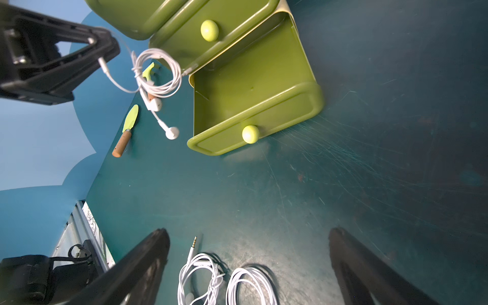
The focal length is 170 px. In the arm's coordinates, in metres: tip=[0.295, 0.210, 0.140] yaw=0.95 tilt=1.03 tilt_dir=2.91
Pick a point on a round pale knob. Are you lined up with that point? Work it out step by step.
Round pale knob: at (209, 29)
Going straight down, the gripper lands at: (304, 238)
Offset right in the image ≈ -0.059 m
Offset up in the image ≈ 0.228 m
Image right, in the arm's axes = (cos(yaw), sin(yaw)) = (cos(0.95), sin(0.95)) = (0.582, 0.813)
Image up, in the arm's axes = (-sin(yaw), cos(yaw)) = (-0.813, 0.582)
Move = offset right × image right + offset up × image up = -0.059 × (0.582, 0.813) + 0.228 × (-0.813, 0.582) = (-0.220, 0.085) m
New position = tip + move = (0.295, 0.210) + (-0.220, 0.085) = (0.075, 0.295) m
Distance to move = √((-0.220)² + 0.085²) = 0.236 m
Lined up (within 0.02 m)? 0.236 ≥ 0.02, so no
